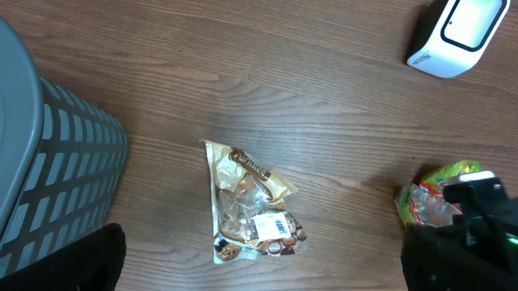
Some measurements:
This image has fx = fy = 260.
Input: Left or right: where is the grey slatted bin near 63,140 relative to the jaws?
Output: Left
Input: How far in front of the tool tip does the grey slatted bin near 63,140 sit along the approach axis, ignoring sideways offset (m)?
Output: 0.119 m
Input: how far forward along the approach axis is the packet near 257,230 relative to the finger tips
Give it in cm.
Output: 22.6 cm
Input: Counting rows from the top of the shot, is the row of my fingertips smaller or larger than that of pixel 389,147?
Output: Larger
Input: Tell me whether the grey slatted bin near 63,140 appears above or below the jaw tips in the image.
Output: Above
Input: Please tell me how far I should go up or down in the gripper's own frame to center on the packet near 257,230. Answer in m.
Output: 0.213 m down
